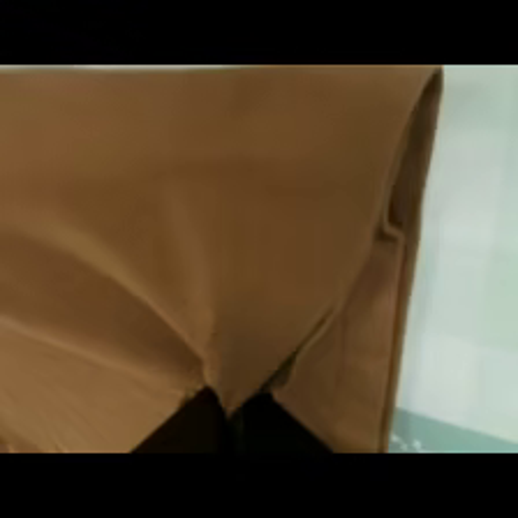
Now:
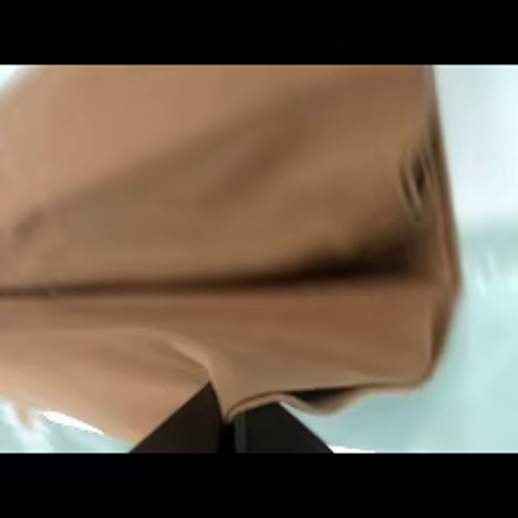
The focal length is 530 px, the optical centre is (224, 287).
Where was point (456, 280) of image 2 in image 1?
[382, 424]
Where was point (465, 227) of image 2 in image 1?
[401, 393]
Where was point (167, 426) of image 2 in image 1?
on the gripper
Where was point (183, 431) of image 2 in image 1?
on the gripper
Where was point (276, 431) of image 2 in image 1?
on the gripper
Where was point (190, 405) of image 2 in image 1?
on the gripper
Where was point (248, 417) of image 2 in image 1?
on the gripper
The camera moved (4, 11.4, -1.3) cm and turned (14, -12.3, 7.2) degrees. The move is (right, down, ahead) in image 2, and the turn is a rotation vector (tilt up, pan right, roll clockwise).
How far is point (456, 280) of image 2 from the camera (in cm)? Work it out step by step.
In image 1: (382, 424)
Lens distortion: small
Without the rotation = (382, 424) rotated by (-14, 12.3, -7.2) degrees = (571, 564)
Shift in y = 564 - 280 = 284 px
Pixels from centre = 564 - 287 = 277 px
Depth = (focal length × move down - pixels from centre × move ahead) / shift = (530 × 11.4 - 277 × (-1.3)) / 284 = (6042 - (-360.1)) / 284 = 6402.1 / 284 = 22.5 cm
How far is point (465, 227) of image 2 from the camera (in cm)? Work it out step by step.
In image 1: (401, 393)
Lens distortion: small
Without the rotation = (401, 393) rotated by (-14, 12.3, -7.2) degrees = (586, 522)
Shift in y = 522 - 227 = 295 px
Pixels from centre = 522 - 287 = 235 px
Depth = (focal length × move down - pixels from centre × move ahead) / shift = (530 × 11.4 - 235 × (-1.3)) / 295 = (6042 - (-305.5)) / 295 = 6347.5 / 295 = 21.5 cm
